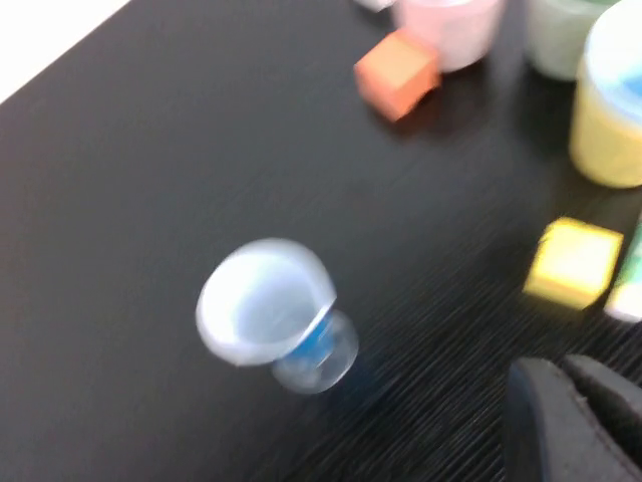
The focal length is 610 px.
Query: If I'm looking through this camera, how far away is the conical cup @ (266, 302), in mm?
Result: The conical cup @ (266, 302) sits about 299 mm away.
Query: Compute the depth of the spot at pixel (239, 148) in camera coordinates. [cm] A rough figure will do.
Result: Close to 46 cm.
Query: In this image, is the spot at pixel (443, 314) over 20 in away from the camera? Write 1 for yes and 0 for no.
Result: 0
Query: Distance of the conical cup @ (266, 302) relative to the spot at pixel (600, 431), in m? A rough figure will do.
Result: Straight line: 0.22 m.
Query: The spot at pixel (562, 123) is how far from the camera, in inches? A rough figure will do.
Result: 17 in, roughly.
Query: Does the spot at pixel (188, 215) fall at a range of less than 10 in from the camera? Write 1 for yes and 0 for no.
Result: 0
